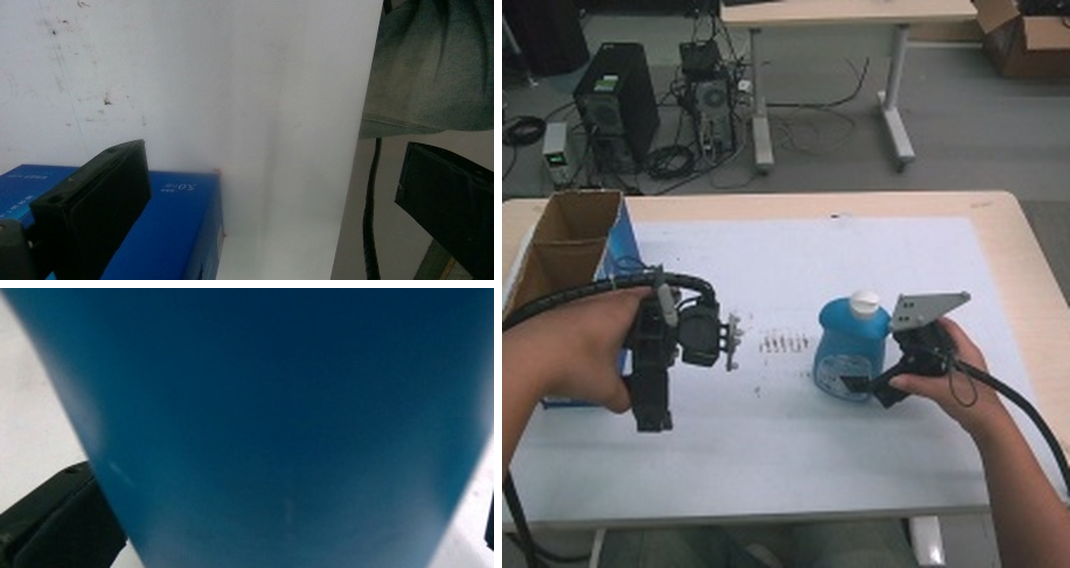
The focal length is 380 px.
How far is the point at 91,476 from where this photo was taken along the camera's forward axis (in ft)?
0.27

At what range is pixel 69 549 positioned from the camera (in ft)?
0.23

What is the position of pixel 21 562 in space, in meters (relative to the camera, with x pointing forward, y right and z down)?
(0.059, -0.034, 0.021)

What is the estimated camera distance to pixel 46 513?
68mm

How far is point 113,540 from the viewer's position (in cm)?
8.8

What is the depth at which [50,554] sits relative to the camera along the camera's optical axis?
6.6 cm

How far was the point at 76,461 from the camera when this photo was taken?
0.20 m

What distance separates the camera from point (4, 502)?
185 mm

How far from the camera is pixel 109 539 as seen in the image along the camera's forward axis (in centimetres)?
8.6

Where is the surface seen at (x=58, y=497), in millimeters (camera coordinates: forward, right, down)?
(73, -35, 13)

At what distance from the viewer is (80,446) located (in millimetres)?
205

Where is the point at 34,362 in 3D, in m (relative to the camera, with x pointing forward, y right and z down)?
(0.259, -0.139, -0.043)
